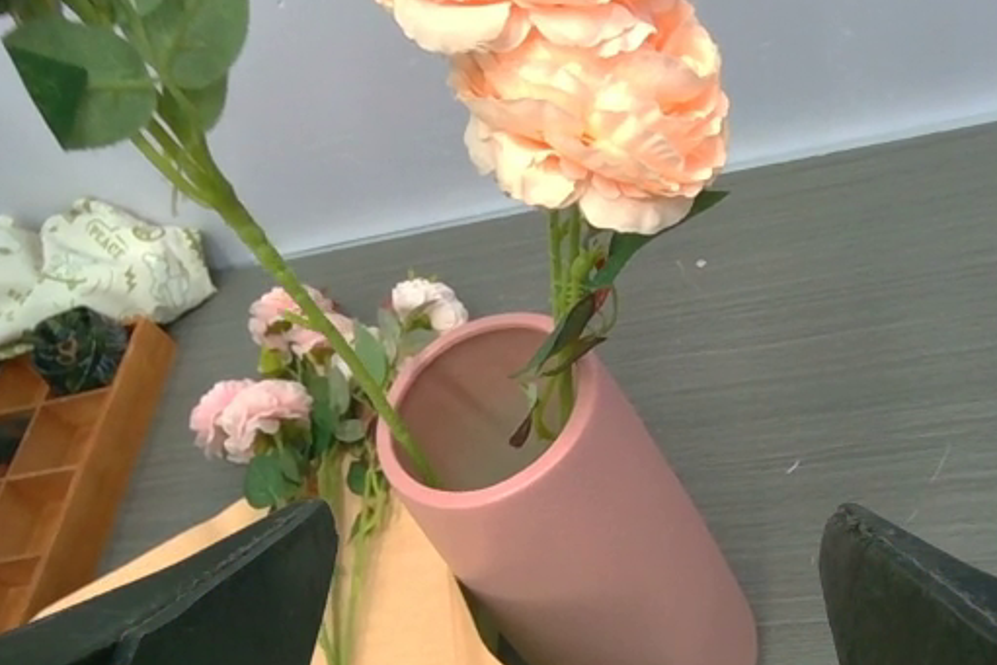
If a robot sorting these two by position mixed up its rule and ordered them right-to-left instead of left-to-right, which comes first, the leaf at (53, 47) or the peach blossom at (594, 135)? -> the peach blossom
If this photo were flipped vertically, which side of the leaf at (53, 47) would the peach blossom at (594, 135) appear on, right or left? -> right
